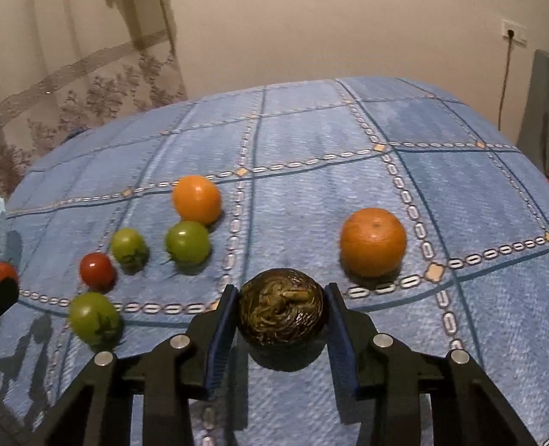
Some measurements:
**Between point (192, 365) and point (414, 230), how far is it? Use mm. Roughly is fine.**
150 millimeters

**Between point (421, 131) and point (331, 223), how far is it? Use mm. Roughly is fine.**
159 millimeters

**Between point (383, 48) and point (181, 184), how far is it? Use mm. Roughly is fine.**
1045 millimeters

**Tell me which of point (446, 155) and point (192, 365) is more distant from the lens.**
point (446, 155)

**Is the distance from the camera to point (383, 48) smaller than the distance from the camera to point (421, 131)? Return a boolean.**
false

